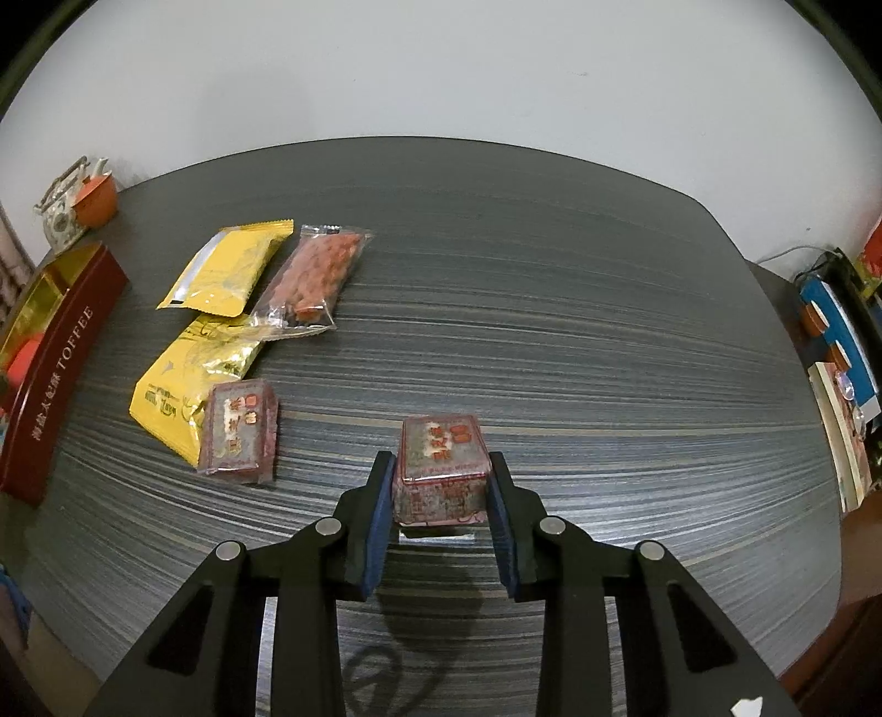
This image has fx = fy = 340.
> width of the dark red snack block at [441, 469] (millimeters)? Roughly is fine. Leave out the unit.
29
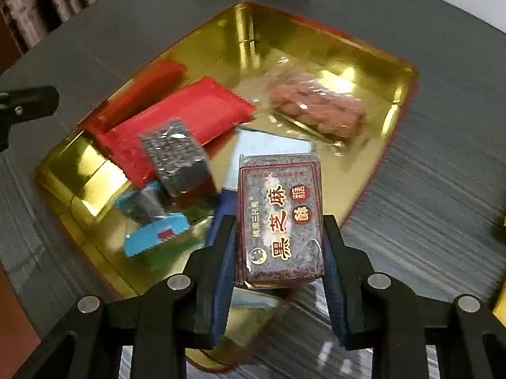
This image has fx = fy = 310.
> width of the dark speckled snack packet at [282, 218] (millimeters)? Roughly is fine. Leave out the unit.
30
